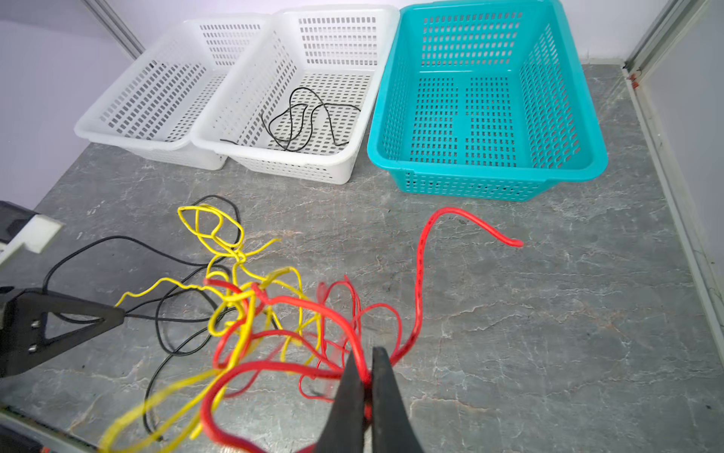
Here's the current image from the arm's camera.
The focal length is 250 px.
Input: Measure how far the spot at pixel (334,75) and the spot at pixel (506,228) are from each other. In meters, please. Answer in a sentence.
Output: The distance separating the spot at pixel (334,75) and the spot at pixel (506,228) is roughly 0.450 meters.
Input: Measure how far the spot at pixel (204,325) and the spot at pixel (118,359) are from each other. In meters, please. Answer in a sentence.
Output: The distance separating the spot at pixel (204,325) and the spot at pixel (118,359) is roughly 0.125 meters.
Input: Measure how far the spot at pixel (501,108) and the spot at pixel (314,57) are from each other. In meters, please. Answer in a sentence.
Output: The distance separating the spot at pixel (501,108) and the spot at pixel (314,57) is roughly 0.397 meters.
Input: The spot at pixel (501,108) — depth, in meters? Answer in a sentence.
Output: From the viewpoint of this photo, the spot at pixel (501,108) is 0.454 meters away.
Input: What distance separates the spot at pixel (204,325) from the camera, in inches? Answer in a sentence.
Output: From the lens, the spot at pixel (204,325) is about 14.1 inches away.
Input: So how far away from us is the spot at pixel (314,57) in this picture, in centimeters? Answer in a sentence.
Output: The range from the camera to the spot at pixel (314,57) is 55.6 centimeters.
